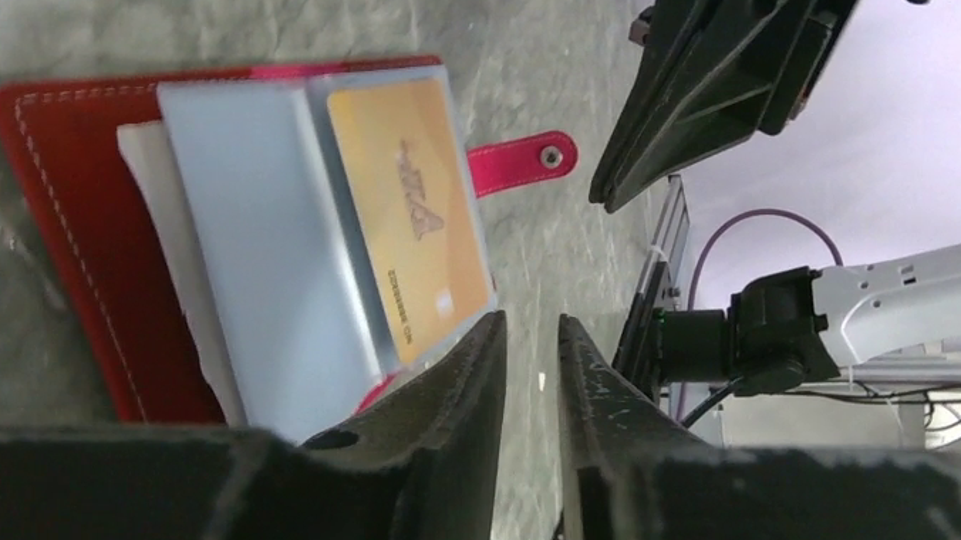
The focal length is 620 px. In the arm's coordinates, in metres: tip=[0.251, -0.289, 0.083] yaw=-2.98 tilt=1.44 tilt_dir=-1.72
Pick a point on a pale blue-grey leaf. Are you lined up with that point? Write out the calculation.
Pale blue-grey leaf: pixel (262, 250)
Spot straight below the gripper: (334, 341)
Gap right in the picture ≈ -0.034 m
Gap up in the picture ≈ 0.015 m
Picture right, in the arm's axes = (cos(yaw), sin(yaw)) = (cos(-2.98), sin(-2.98)) = (-0.987, -0.161)
Picture up, in the arm's axes = (-sin(yaw), cos(yaw)) = (0.161, -0.987)
Move = gap right × picture right + gap up × picture up = -0.034 × (-0.987, -0.161) + 0.015 × (0.161, -0.987) = (0.036, -0.009) m
New position = tip + move = (0.251, -0.289) + (0.036, -0.009) = (0.287, -0.298) m
Length of the move = √(0.036² + (-0.009)²) = 0.037 m
Lined up (within 0.02 m)? 0.037 ≥ 0.02, so no
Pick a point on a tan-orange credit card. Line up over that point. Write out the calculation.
Tan-orange credit card: pixel (412, 212)
Spot straight below the gripper: (334, 341)
Gap right in the picture ≈ 0.020 m
Gap up in the picture ≈ 0.046 m
Picture right, in the arm's axes = (cos(yaw), sin(yaw)) = (cos(-2.98), sin(-2.98)) = (-0.987, -0.161)
Picture up, in the arm's axes = (-sin(yaw), cos(yaw)) = (0.161, -0.987)
Move = gap right × picture right + gap up × picture up = 0.020 × (-0.987, -0.161) + 0.046 × (0.161, -0.987) = (-0.012, -0.049) m
New position = tip + move = (0.251, -0.289) + (-0.012, -0.049) = (0.239, -0.338) m
Length of the move = √((-0.012)² + (-0.049)²) = 0.050 m
Lined up before moving (within 0.02 m)? 0.050 ≥ 0.02, so no
